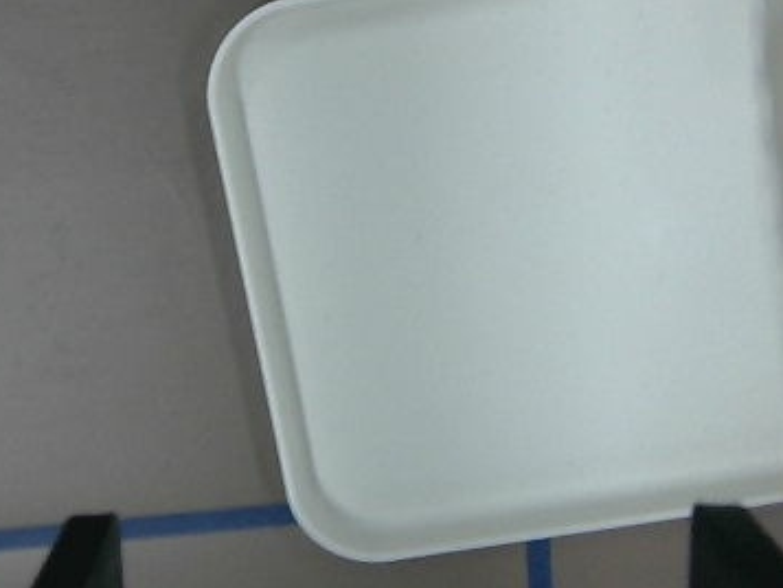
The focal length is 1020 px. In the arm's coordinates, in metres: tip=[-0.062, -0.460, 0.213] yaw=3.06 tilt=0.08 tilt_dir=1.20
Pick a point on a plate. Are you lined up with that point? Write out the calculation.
Plate: pixel (527, 185)
Where the gripper would land: (371, 213)
Gap right in the image ≈ 0.056 m
Gap up in the image ≈ 0.010 m
Image right, in the arm's axes = (cos(yaw), sin(yaw)) = (cos(3.06), sin(3.06)) = (-0.997, 0.082)
Image up, in the arm's axes = (-sin(yaw), cos(yaw)) = (-0.082, -0.997)
Move = gap right × image right + gap up × image up = 0.056 × (-0.997, 0.082) + 0.010 × (-0.082, -0.997) = (-0.057, -0.005) m
New position = tip + move = (-0.062, -0.460) + (-0.057, -0.005) = (-0.119, -0.465) m
Distance to move = √((-0.057)² + (-0.005)²) = 0.057 m
Lined up (within 0.02 m)? 0.057 ≥ 0.02, so no
